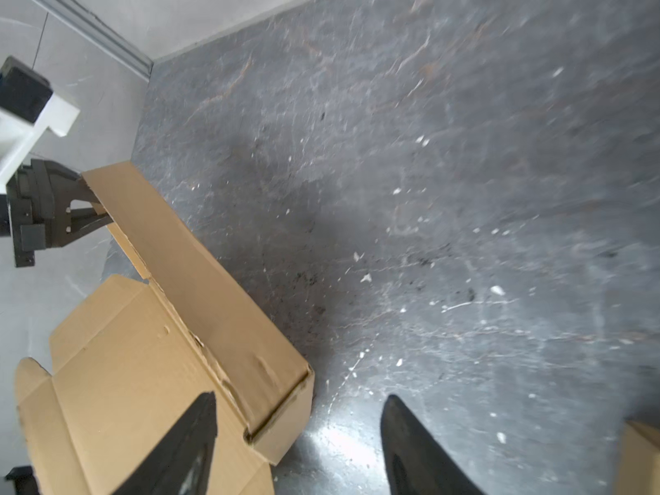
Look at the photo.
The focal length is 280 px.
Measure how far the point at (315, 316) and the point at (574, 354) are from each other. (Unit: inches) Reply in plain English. It's about 8.4 inches.
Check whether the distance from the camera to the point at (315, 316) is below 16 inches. Yes
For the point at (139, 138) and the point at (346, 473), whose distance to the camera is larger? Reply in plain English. Probably the point at (139, 138).
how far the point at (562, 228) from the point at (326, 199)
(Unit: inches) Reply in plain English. approx 8.3 inches
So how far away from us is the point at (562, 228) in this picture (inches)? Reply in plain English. Roughly 9.3 inches from the viewpoint.
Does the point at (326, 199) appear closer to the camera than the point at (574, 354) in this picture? No
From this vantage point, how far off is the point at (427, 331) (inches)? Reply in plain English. Approximately 10.4 inches.
